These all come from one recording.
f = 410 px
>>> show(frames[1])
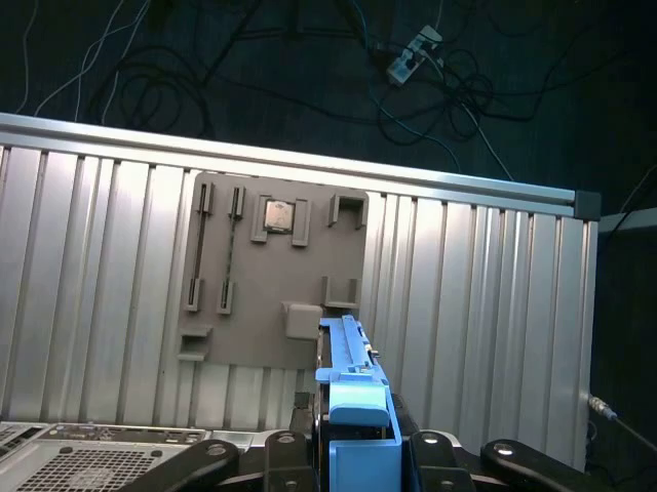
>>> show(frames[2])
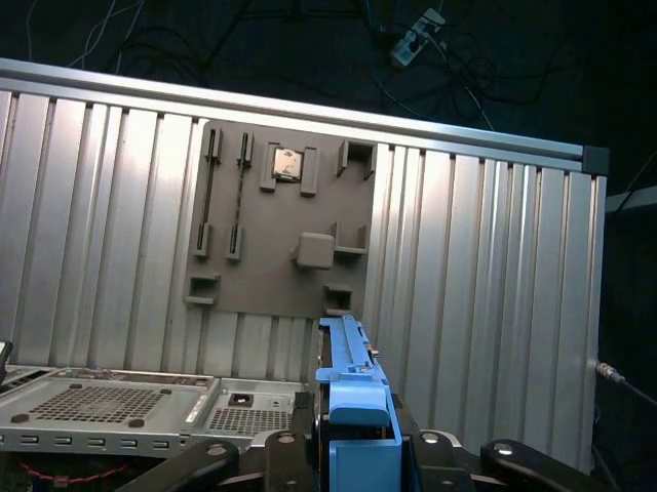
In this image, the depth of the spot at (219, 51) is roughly fifty-one inches.
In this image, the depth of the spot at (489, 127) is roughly fifty-five inches.
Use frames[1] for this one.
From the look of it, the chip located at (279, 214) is nineteen inches from the camera.
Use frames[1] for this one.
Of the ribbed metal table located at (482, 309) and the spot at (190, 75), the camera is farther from the spot at (190, 75).
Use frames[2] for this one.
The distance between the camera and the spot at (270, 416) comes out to fifteen inches.
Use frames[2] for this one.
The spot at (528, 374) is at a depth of twenty inches.
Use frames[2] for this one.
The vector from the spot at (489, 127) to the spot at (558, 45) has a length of sixteen inches.
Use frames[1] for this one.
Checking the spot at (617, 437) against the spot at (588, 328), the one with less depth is the spot at (588, 328).
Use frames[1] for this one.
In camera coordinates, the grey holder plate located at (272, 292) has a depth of nineteen inches.
